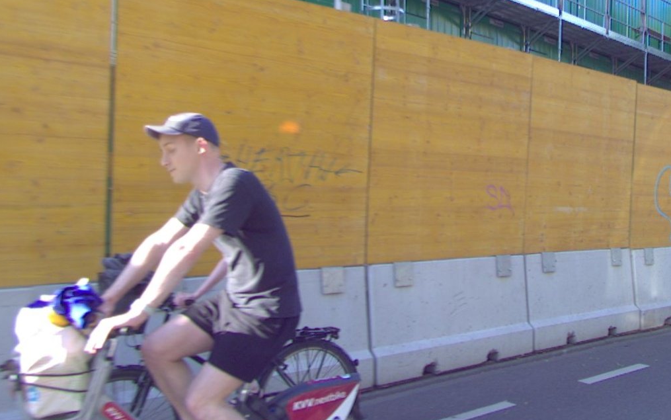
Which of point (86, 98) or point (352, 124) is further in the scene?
point (352, 124)

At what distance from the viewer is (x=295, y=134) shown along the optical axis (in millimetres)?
5188

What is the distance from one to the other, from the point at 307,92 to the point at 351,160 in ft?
2.16

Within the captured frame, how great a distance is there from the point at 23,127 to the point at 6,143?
135 mm

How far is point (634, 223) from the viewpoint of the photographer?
7.75m

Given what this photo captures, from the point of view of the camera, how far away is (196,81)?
4.78 meters

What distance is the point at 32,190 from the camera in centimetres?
432

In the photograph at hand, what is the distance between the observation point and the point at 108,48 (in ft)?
14.7

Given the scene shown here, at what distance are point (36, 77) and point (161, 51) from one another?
786 millimetres

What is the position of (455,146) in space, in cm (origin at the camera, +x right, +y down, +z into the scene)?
(113, -58, 607)

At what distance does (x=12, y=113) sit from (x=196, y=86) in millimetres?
1127

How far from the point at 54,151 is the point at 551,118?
4.70 meters

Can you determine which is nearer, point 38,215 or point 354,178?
point 38,215

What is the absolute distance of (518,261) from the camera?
659 centimetres

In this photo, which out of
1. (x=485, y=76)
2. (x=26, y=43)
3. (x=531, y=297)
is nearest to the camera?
(x=26, y=43)

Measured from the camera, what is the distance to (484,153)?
6.26 meters

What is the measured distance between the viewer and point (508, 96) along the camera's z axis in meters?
6.38

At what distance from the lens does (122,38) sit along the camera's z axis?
4.50m

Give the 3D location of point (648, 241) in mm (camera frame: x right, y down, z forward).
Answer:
(4020, 391, 7956)

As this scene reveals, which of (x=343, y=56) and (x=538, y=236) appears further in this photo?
(x=538, y=236)

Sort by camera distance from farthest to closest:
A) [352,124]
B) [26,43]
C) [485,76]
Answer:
[485,76]
[352,124]
[26,43]

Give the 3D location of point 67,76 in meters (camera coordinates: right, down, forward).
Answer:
(-1.64, -0.80, 4.36)

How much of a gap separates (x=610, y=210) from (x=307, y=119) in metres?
4.19
